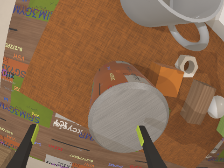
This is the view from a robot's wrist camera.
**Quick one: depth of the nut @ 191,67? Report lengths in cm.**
22.1 centimetres

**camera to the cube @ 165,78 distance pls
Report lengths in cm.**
19.1 centimetres

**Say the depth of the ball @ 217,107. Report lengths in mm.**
218 millimetres

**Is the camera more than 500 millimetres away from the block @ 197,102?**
no

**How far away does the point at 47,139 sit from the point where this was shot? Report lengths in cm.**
25.3 centimetres

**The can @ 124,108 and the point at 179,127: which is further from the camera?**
the point at 179,127

